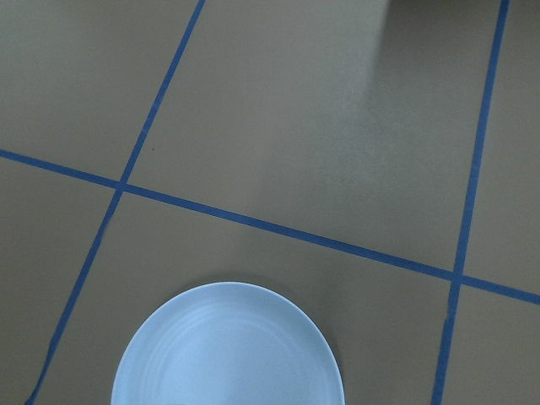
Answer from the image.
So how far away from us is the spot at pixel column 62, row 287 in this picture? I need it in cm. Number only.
45
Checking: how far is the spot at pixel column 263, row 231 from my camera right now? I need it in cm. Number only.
45
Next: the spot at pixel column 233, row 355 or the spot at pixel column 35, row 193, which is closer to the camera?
spot at pixel column 233, row 355
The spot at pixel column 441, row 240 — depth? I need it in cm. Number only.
43
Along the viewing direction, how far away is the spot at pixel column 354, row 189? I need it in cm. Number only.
46
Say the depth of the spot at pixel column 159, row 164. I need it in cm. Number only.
49
